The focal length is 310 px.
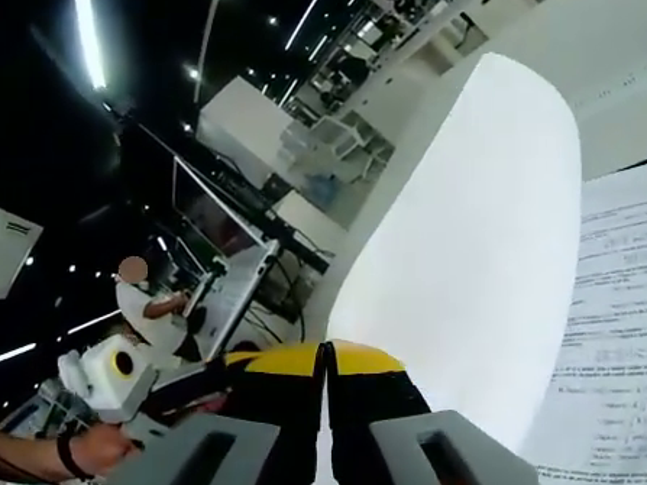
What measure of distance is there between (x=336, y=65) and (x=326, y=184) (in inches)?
84.04

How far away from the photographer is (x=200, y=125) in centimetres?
429.2

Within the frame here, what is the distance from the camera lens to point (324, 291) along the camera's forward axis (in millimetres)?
591

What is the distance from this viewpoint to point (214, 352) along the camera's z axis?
0.483 m

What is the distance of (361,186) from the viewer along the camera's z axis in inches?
138.36

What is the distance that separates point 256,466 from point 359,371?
0.049 metres

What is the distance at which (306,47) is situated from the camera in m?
4.683

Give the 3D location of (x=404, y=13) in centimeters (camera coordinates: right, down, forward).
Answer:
(143.4, -387.4, 403.4)

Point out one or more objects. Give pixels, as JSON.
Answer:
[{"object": "person", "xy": [149, 307]}]

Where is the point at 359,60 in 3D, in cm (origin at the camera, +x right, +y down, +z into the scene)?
(60.8, -294.7, 431.7)

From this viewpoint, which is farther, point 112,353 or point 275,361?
point 112,353

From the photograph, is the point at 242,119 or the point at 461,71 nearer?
the point at 461,71

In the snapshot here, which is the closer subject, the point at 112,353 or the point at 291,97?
the point at 112,353

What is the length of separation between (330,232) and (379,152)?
154.8cm

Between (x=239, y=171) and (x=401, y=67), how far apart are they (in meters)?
3.157

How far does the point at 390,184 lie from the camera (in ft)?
2.192

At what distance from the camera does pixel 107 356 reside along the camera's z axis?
20.2 centimetres

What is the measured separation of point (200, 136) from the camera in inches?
179.05
